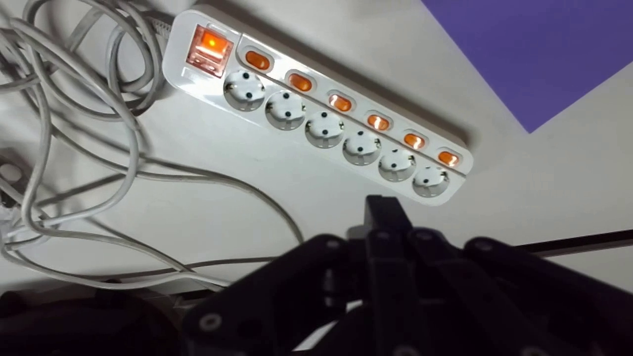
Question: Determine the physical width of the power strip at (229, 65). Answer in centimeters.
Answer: roughly 7.9 centimeters

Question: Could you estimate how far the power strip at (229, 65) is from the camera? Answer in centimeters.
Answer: I'd say 32.2 centimeters.

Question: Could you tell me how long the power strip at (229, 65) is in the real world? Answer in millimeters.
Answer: It's 315 millimeters long.

